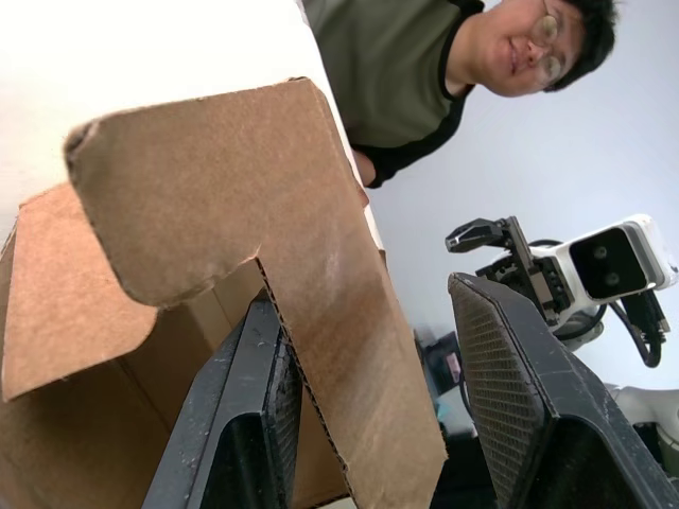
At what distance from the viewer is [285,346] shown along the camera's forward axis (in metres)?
0.068

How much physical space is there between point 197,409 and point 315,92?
0.064m

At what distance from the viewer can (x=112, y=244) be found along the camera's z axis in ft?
0.167

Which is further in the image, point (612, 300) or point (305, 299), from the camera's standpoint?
point (612, 300)

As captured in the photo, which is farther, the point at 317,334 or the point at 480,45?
the point at 480,45

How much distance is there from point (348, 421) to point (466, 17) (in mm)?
982

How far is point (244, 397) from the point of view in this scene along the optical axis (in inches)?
2.43

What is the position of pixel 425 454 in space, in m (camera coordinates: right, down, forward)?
(0.022, 0.053, 0.109)

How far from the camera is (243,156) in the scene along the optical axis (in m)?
0.068

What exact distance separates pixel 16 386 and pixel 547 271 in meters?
0.275

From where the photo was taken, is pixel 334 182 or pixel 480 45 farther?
pixel 480 45

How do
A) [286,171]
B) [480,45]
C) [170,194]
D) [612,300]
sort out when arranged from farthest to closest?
[480,45] → [612,300] → [286,171] → [170,194]

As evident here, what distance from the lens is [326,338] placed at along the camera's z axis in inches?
2.94

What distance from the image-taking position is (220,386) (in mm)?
63

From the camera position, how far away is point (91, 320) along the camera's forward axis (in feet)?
0.264

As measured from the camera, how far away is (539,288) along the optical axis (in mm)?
271

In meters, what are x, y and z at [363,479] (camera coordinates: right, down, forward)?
(0.005, 0.047, 0.086)

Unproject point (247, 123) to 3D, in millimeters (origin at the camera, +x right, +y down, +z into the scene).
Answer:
(-15, -21, 69)

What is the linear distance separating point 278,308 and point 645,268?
0.817 feet

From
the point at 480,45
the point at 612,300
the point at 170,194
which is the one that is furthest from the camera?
the point at 480,45

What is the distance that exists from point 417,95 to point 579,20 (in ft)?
1.036

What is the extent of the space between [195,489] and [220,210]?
38 millimetres

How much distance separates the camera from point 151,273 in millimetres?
54
